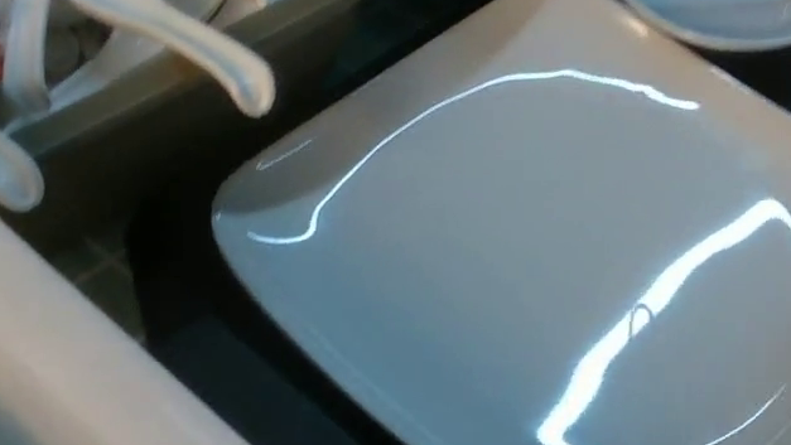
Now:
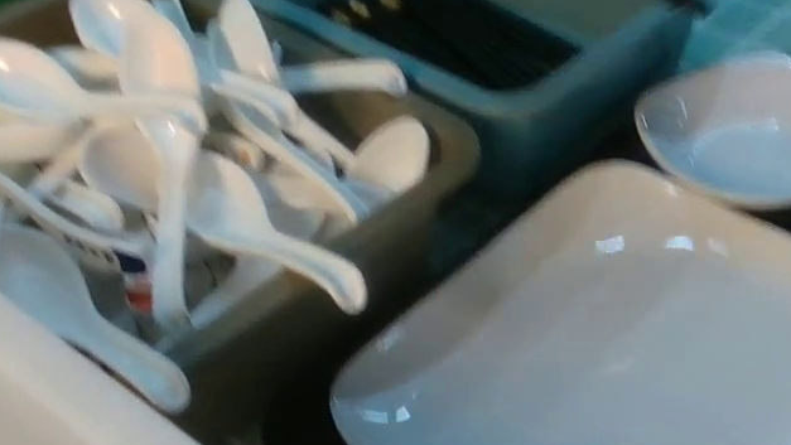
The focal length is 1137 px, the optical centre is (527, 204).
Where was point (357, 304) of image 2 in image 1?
[260, 105]
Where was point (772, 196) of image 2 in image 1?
[726, 38]
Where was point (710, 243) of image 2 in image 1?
[656, 83]
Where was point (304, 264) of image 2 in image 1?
[197, 48]
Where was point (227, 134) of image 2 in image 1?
out of view
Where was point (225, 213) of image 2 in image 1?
out of view
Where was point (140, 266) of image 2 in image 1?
out of view
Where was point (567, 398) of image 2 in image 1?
[483, 238]
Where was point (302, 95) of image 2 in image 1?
out of view
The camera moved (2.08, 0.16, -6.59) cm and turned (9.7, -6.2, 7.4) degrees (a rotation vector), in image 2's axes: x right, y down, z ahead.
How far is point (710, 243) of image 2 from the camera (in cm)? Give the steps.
Same point in image 1: (656, 83)
Lens distortion: small
Corrected for the turn = (656, 83) rotated by (-9.7, 6.2, -7.4) degrees = (777, 251)
Parallax in x = 777 - 710 = 67 px
Pixels from centre = 777 - 527 = 250 px
Depth = (focal length * move right - pixels from centre * move ahead) / parallax = (1137 * 2.08 - 250 * (-6.59)) / 67 = (2364.96 - (-1647.5)) / 67 = 4012.46 / 67 = 59.9 cm
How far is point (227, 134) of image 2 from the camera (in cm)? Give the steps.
Same point in image 1: out of view, so can't triangulate
Depth by eye: about 56.0 cm
